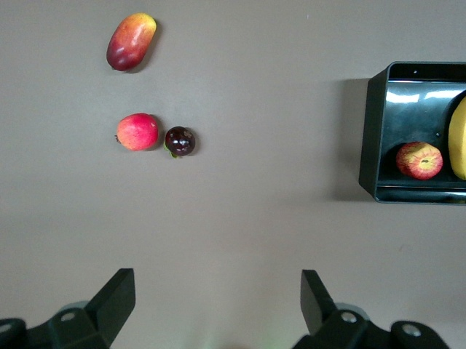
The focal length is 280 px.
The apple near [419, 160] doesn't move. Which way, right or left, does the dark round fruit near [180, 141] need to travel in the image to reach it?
right
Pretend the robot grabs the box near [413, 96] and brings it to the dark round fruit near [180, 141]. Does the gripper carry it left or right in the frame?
left
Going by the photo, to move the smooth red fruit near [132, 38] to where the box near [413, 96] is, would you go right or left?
right
